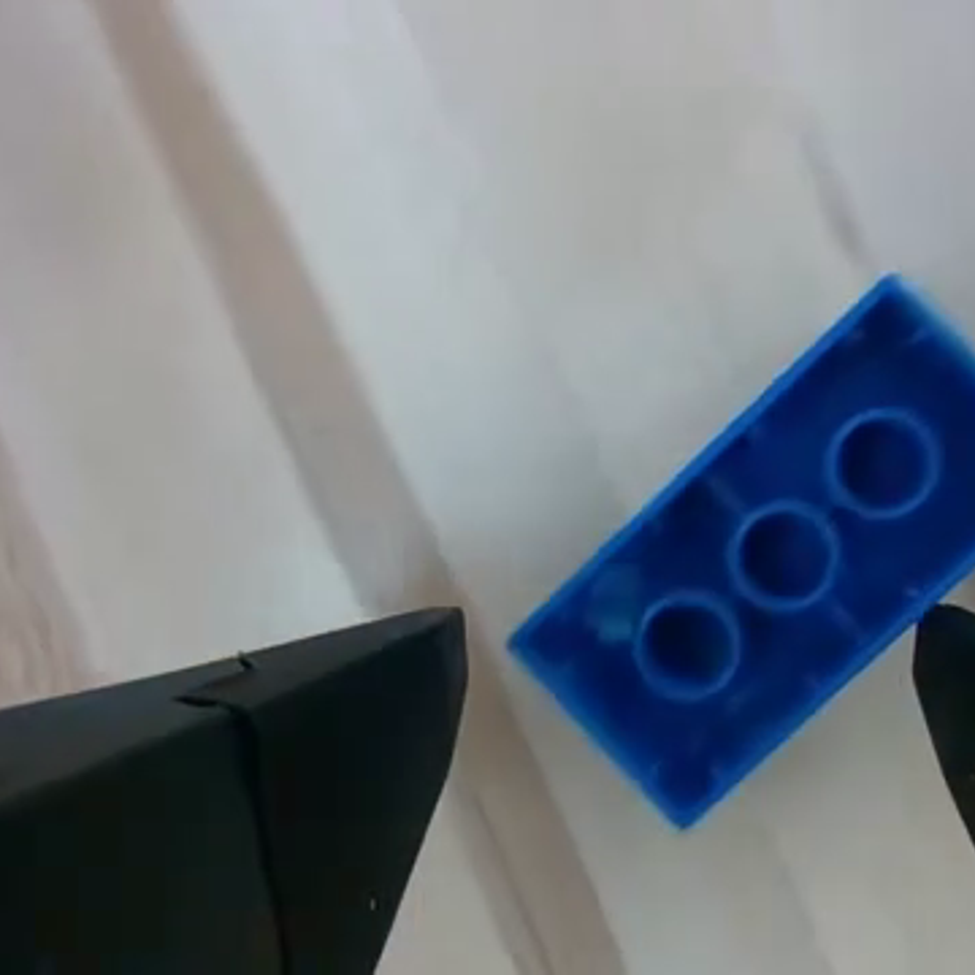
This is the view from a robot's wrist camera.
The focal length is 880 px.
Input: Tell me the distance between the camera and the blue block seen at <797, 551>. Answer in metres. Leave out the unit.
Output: 0.11
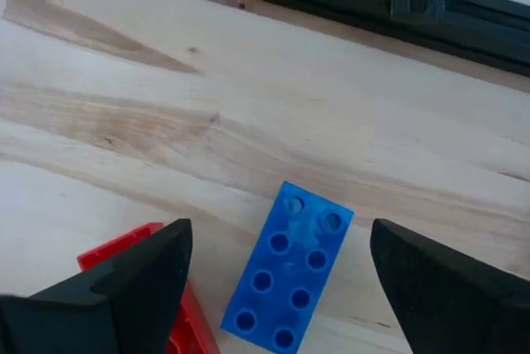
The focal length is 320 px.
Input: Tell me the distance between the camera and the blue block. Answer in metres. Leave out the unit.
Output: 0.13
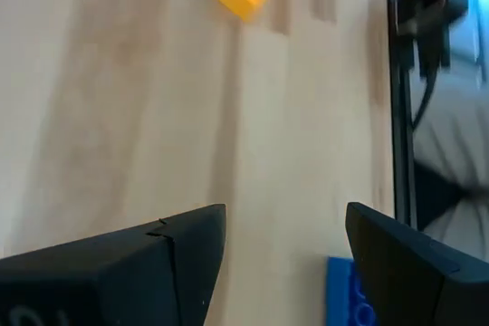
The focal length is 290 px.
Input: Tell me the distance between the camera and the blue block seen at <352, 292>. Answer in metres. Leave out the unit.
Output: 0.18
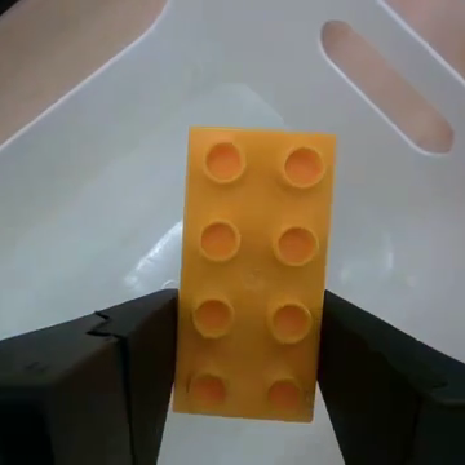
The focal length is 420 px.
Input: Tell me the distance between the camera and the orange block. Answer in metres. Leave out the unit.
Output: 0.09
